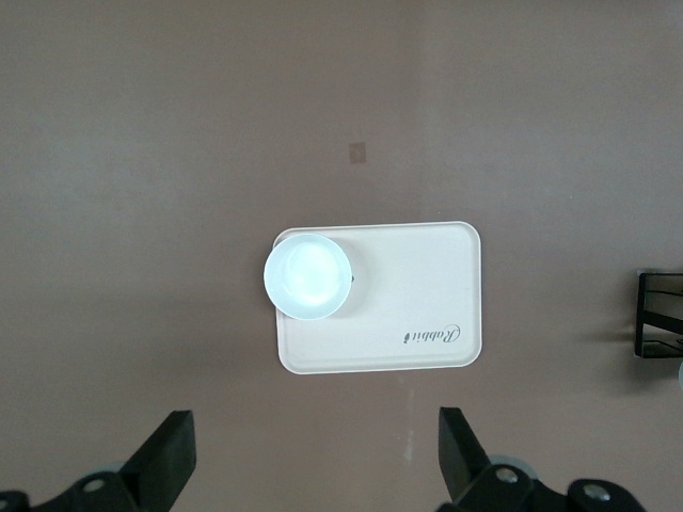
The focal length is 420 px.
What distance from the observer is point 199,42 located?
58.4cm

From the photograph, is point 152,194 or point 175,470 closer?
point 175,470

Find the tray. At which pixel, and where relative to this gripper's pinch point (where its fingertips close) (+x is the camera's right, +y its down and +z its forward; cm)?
(415,309), offset (11.6, 1.2, 45.6)

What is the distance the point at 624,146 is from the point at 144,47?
712 mm

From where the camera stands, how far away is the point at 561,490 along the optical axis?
0.65 metres

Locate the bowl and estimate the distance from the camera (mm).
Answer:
(307, 276), 598 mm

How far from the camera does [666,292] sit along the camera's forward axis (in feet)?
2.02

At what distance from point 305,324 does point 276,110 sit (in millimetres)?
316

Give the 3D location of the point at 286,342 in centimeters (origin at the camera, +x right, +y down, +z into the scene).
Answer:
(-8.8, 12.4, 62.2)

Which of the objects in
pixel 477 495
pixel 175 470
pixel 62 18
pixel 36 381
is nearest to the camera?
pixel 477 495

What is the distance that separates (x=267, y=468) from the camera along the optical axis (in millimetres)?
640

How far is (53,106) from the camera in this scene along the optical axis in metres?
0.59

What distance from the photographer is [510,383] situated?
2.078 ft

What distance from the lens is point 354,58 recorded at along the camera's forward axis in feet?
1.93

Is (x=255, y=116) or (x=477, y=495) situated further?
(x=255, y=116)

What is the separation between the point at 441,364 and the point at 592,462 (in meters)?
0.29

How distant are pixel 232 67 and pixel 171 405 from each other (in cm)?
51.1

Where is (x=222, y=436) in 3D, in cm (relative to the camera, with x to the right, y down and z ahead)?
(-18.9, 27.2, 63.4)

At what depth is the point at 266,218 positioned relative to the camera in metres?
0.61
